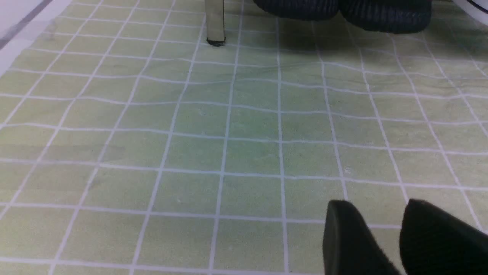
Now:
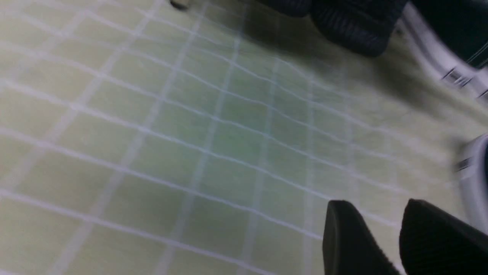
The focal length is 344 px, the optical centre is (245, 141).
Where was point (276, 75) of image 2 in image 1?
[327, 78]
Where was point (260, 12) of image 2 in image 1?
[292, 21]
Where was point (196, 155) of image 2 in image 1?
[272, 182]
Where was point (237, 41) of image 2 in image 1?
[278, 58]
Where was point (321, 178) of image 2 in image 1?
[408, 168]
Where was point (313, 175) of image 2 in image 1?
[397, 168]
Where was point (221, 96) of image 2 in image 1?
[279, 116]
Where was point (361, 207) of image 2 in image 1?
[463, 187]
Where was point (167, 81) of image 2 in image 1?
[225, 119]
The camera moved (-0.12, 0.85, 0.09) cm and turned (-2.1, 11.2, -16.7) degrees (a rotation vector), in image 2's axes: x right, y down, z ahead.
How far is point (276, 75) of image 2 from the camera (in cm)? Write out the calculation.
Match in image 1: (327, 78)
Lens distortion: small
Corrected for the turn = (327, 78) rotated by (2.1, -11.2, 16.7) degrees = (275, 83)
Parallax in y = 83 - 75 = 8 px, too small to triangulate
Estimated depth ≈ 37.0 cm
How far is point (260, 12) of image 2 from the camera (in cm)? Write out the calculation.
Match in image 1: (292, 21)
Lens distortion: small
Corrected for the turn = (292, 21) rotated by (2.1, -11.2, 16.7) degrees = (260, 18)
Parallax in y = 18 - 12 = 6 px, too small to triangulate
Estimated depth ≈ 46.5 cm
